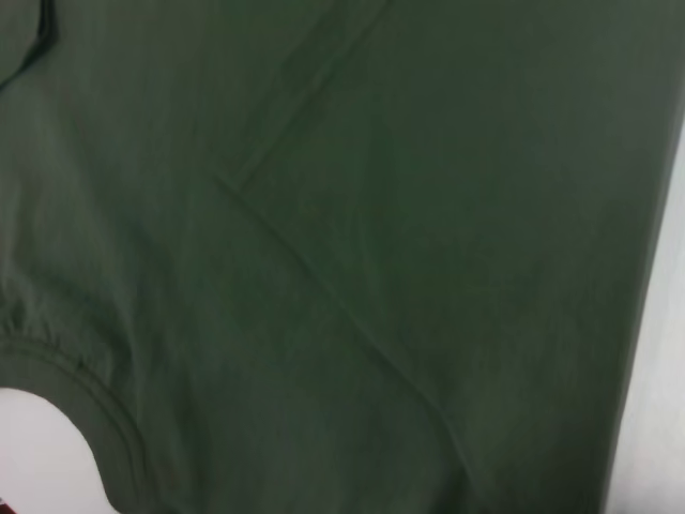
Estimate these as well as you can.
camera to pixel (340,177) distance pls Depth: 24.1cm.
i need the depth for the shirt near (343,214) The depth is 23.8cm.
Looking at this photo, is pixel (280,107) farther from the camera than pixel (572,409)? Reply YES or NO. YES.
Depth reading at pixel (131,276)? About 29.8cm from the camera.
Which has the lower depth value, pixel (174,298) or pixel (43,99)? It's pixel (174,298).
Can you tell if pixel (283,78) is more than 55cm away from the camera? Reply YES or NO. NO.
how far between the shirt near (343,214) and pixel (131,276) Around 11.7cm, point to point.
